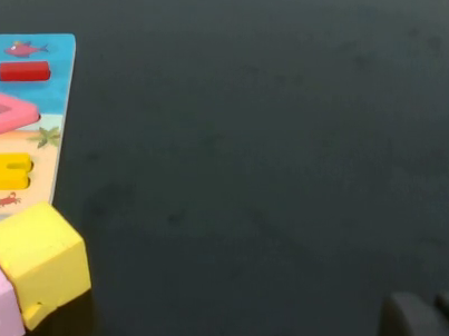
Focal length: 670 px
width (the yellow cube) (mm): 35
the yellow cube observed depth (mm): 281
